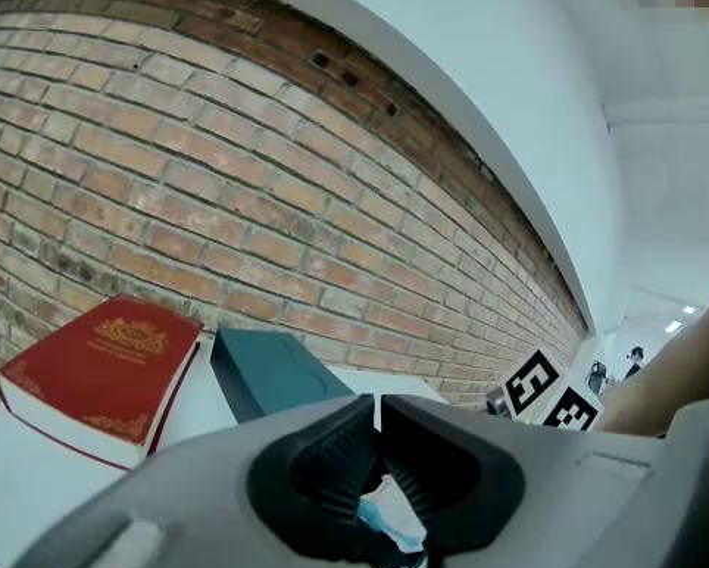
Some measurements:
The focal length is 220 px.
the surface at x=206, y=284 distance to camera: 38.4cm.
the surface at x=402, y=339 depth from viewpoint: 60.0cm.
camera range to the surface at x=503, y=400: 17.4cm.
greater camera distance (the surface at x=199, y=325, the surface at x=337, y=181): The surface at x=337, y=181.
